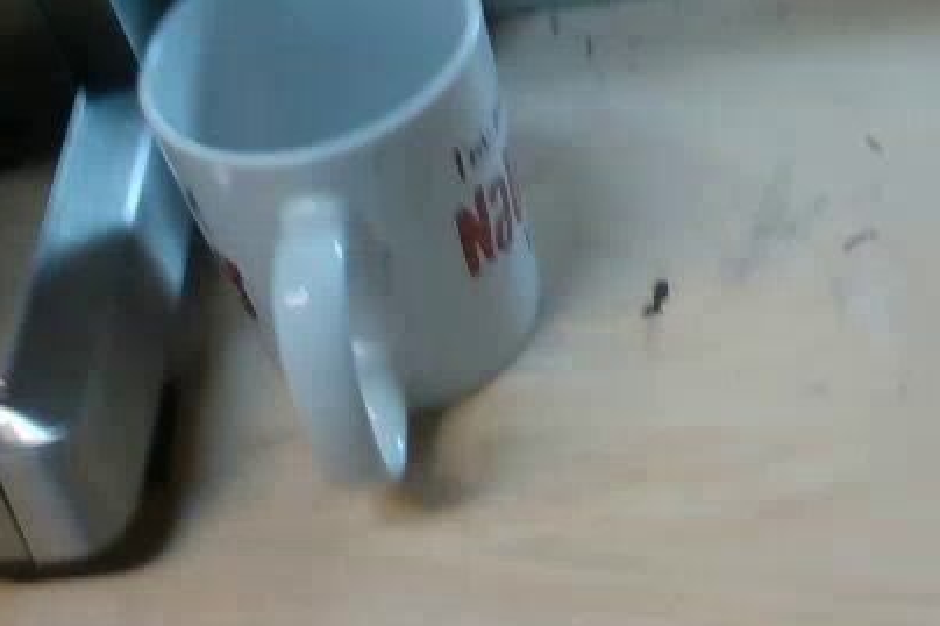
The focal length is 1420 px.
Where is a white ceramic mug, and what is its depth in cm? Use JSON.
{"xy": [345, 189], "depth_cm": 31.0}
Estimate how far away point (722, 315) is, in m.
0.376
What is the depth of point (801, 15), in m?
0.437
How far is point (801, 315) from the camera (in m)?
0.370
